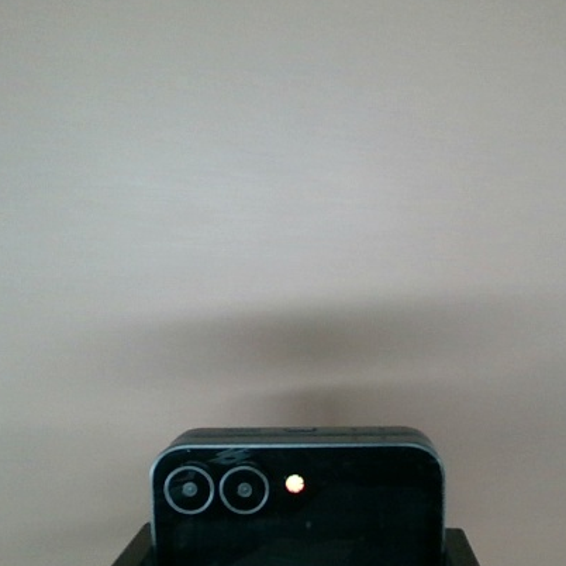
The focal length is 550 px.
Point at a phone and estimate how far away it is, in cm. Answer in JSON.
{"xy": [297, 537], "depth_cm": 13.0}
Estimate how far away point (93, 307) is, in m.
0.255
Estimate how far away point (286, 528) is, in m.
0.130
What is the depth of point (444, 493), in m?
0.132
